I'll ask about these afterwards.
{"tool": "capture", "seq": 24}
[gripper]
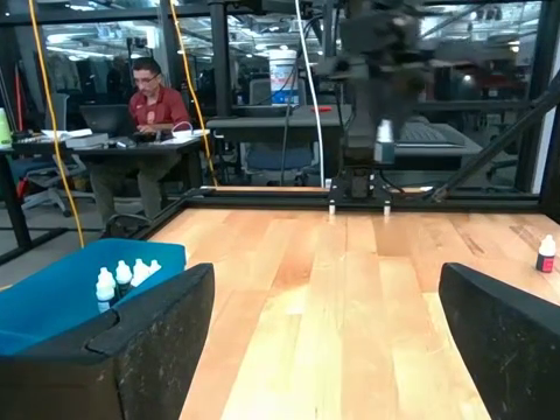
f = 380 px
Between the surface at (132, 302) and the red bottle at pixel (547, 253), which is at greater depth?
red bottle at pixel (547, 253)

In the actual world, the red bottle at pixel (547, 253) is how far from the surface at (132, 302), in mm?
554

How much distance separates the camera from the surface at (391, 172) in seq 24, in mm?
1059

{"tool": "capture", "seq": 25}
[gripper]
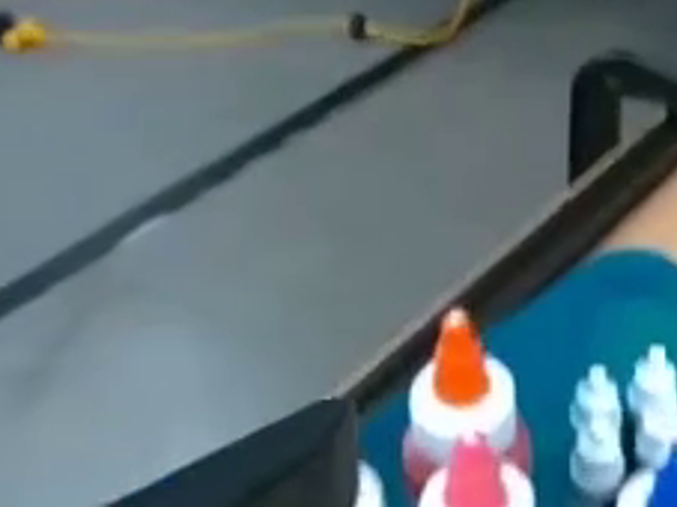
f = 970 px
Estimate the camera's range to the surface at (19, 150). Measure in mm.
2133

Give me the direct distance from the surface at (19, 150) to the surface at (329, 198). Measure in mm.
658

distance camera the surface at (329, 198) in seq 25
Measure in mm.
1889

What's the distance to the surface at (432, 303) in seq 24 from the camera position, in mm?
428

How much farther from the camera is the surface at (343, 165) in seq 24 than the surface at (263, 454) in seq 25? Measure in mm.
649

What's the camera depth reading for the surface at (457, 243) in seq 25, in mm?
1733

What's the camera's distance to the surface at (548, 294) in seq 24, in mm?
434

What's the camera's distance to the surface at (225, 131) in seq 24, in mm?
1153

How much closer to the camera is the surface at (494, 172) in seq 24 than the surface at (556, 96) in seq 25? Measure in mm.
1246

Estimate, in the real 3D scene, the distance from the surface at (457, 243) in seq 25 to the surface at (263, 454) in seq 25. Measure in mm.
1654

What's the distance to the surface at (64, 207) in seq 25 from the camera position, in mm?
1956

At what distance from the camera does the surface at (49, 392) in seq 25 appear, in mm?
1588

